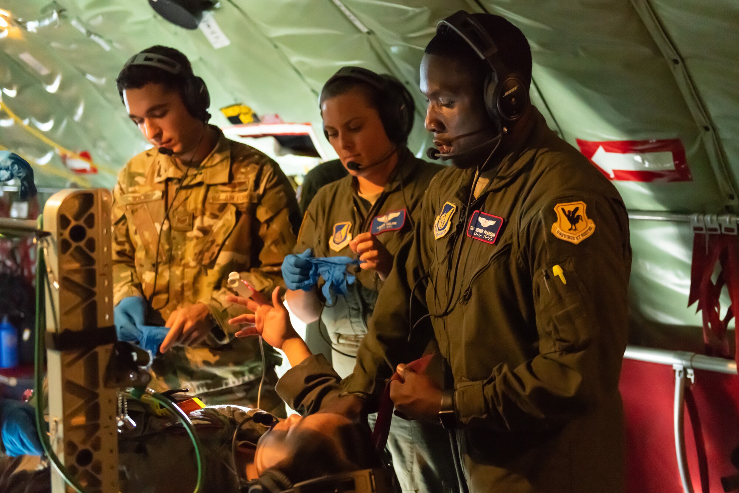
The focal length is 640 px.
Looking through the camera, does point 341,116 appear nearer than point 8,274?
No

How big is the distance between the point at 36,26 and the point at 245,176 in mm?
2971

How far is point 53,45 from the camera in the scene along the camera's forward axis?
173 inches

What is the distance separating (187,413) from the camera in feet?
4.78

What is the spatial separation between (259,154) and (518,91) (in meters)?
1.22

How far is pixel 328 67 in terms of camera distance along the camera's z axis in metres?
3.36

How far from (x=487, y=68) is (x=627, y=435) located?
6.50 feet

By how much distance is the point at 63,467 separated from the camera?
962 millimetres

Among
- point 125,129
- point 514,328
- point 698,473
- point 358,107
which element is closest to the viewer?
point 514,328

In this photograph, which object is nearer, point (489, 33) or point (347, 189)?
point (489, 33)

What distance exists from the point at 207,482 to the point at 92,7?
3620 millimetres

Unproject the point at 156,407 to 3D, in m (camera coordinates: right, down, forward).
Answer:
(-0.46, 0.34, 1.36)

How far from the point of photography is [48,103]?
15.1 ft

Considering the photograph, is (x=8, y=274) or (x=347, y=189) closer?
(x=8, y=274)

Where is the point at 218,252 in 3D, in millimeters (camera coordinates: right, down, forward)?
(-501, 20, 2104)

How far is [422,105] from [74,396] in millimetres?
2535

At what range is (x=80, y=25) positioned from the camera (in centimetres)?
416

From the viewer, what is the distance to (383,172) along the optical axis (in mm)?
2064

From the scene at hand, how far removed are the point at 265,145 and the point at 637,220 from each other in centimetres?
237

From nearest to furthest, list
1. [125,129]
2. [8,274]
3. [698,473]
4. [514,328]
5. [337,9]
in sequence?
[514,328] < [8,274] < [698,473] < [337,9] < [125,129]

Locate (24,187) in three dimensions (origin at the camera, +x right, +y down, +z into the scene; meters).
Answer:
(-1.26, -0.22, 2.33)

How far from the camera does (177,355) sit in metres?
2.10

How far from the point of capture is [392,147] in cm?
204
